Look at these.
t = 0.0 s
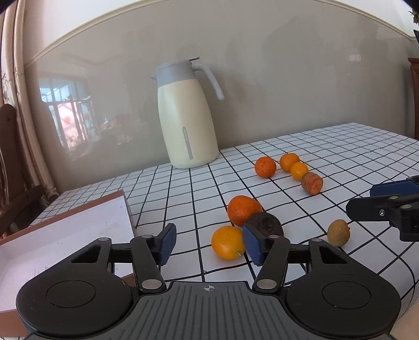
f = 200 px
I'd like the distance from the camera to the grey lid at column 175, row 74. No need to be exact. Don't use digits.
Forty centimetres

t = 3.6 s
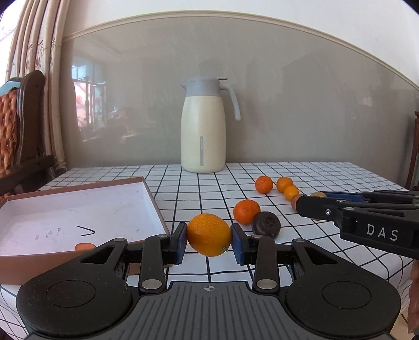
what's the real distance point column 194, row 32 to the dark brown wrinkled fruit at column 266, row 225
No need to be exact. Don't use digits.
Sixty-five centimetres

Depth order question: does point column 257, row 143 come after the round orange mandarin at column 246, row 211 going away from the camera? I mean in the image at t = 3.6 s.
Yes

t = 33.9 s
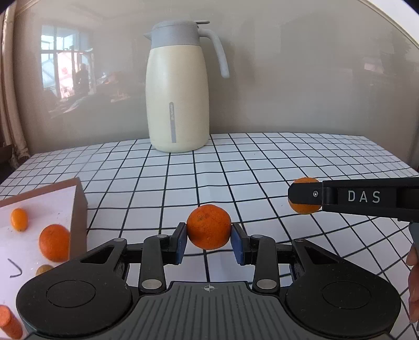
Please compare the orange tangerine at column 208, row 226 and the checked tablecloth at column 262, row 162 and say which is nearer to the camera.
The orange tangerine

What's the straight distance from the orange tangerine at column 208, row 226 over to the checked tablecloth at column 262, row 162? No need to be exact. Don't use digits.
Twenty-four centimetres

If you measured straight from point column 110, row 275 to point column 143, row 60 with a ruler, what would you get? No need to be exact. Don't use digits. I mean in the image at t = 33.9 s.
Forty-nine centimetres

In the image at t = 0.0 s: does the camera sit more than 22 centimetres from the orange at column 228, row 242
No

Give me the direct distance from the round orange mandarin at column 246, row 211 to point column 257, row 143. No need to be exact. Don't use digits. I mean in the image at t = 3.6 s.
Forty-four centimetres

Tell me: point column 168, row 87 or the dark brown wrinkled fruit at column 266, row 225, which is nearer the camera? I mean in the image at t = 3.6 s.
The dark brown wrinkled fruit at column 266, row 225

